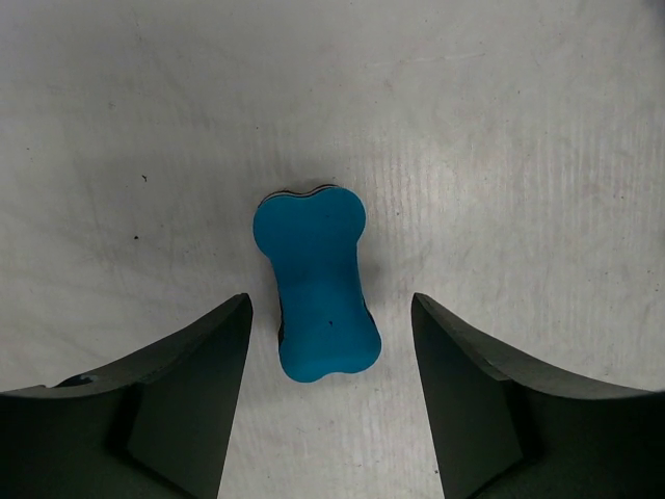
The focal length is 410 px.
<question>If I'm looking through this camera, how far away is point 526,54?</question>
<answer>Approx. 15.4 cm</answer>
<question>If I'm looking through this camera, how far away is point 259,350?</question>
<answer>Approx. 17.2 cm</answer>
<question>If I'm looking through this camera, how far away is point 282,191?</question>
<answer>Approx. 15.3 cm</answer>
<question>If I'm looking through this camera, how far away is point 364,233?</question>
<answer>Approx. 16.5 cm</answer>
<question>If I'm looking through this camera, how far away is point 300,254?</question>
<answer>Approx. 14.2 cm</answer>
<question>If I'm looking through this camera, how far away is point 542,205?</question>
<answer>Approx. 17.2 cm</answer>
